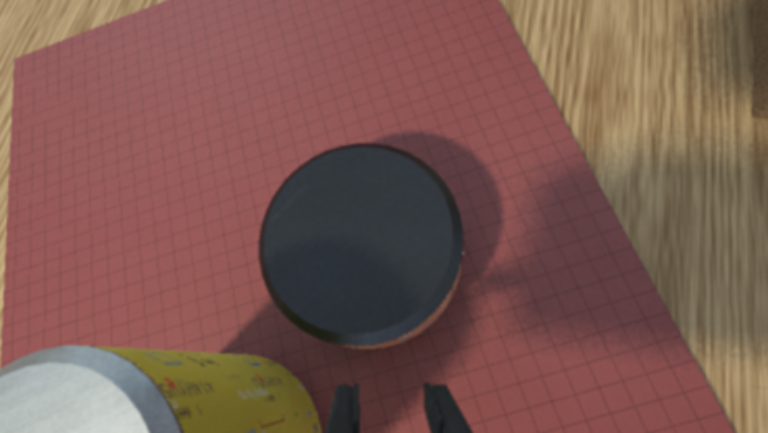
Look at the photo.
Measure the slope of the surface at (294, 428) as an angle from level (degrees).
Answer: 90 deg
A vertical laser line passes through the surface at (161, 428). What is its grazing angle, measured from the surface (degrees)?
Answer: 45 deg
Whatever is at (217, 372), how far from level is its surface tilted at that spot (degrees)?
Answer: 90 deg
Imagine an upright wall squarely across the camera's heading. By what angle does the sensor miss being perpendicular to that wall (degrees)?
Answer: 19 deg
